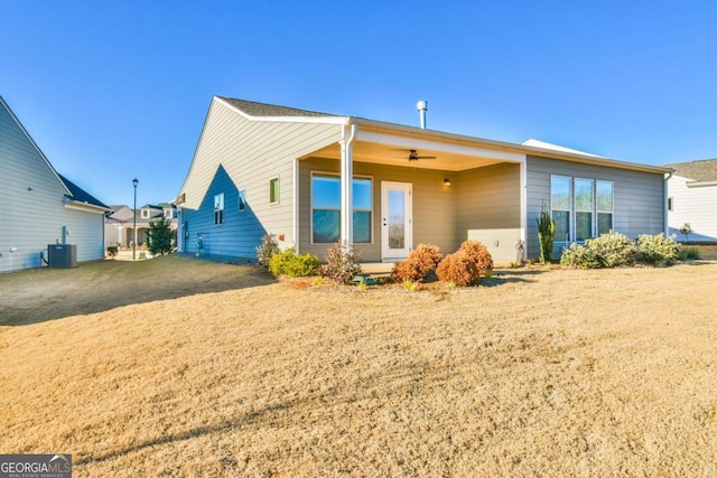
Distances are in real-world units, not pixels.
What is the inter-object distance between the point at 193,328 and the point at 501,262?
27.1 feet

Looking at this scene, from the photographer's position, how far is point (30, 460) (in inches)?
89.3

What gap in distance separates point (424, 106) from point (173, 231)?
20.0 meters

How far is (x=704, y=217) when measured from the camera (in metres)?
20.4

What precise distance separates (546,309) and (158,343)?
4.56 meters

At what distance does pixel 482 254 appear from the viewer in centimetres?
694

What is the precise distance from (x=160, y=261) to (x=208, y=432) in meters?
12.3

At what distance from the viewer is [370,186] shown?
10.4 meters

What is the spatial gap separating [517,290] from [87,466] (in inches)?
223

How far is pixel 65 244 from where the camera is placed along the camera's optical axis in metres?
13.3

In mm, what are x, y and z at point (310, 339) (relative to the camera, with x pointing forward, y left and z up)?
(3799, 470, -995)

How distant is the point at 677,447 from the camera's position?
2326mm

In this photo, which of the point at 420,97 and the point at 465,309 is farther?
the point at 420,97

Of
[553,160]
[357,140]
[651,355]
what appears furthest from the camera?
[553,160]

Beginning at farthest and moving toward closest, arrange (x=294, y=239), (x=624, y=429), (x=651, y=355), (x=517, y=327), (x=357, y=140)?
(x=294, y=239), (x=357, y=140), (x=517, y=327), (x=651, y=355), (x=624, y=429)

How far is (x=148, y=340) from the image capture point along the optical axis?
3959mm

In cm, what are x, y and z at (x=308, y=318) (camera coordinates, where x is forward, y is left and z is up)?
(453, 59, -94)

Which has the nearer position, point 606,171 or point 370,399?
point 370,399

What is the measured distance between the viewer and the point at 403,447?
2256 mm

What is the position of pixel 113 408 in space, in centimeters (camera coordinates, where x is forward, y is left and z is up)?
(269, 171, -118)

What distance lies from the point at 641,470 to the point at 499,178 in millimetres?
9328

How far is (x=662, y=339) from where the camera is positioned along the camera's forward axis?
391 cm

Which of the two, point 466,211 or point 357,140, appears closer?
point 357,140
